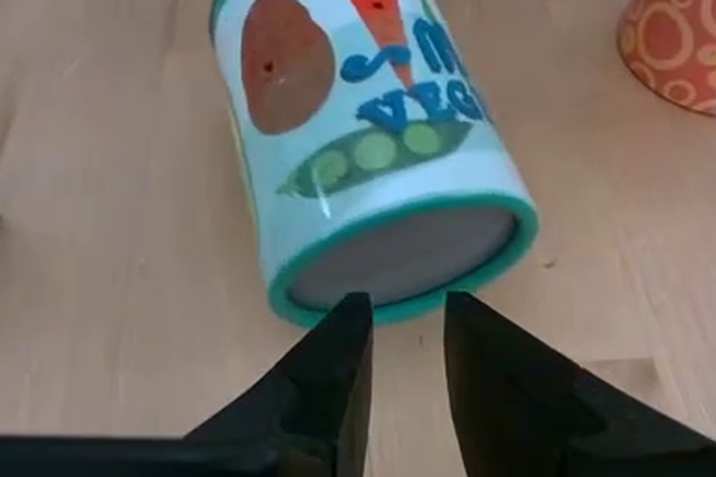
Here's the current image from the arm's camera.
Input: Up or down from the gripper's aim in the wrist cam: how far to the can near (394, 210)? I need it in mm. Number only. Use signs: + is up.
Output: 19
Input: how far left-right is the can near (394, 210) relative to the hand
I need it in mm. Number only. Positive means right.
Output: -2
